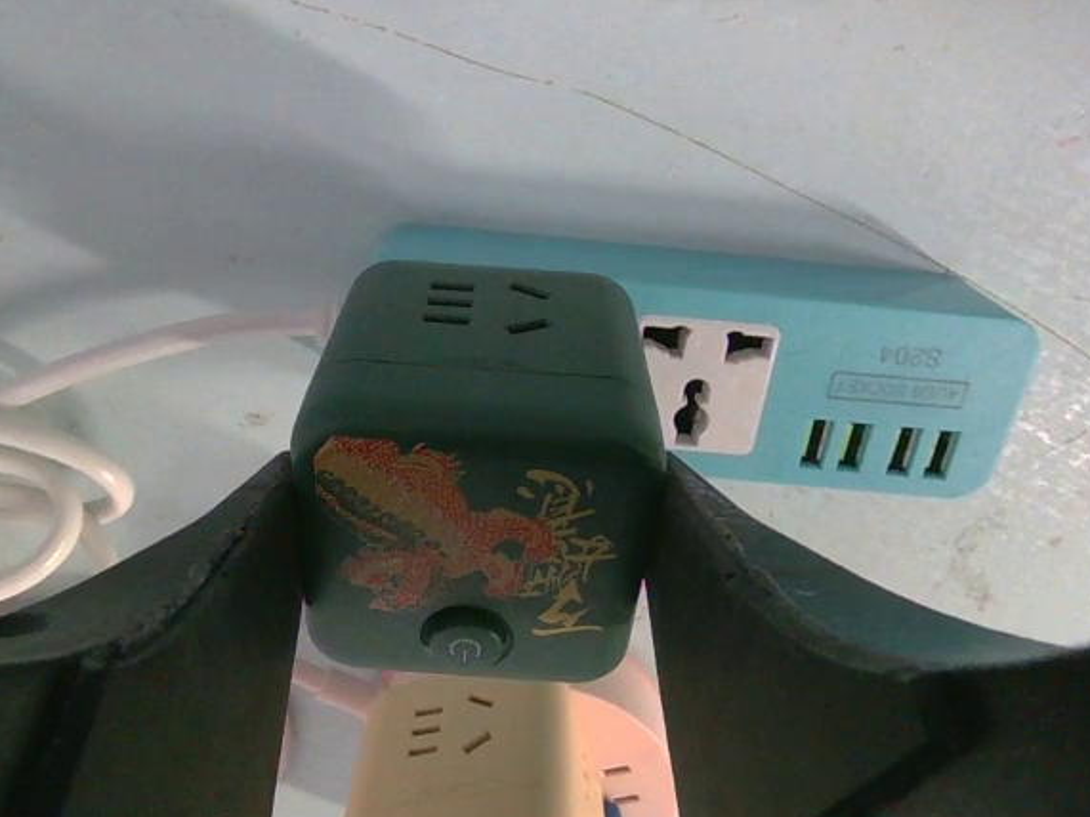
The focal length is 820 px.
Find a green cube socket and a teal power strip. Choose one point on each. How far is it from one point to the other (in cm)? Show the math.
Green cube socket: at (474, 432), depth ~ 11.8 cm
Teal power strip: at (840, 373), depth ~ 19.0 cm
Difference in the image plane ~ 8.4 cm
Depth difference = 19.0 - 11.8 = 7.2 cm
Straight-line distance = sqrt(difference in the image plane**2 + depth difference**2) = sqrt(8.4**2 + 7.2**2) = 11.1 cm
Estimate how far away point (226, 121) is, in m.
0.20
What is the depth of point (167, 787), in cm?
7.4
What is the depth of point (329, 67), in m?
0.19
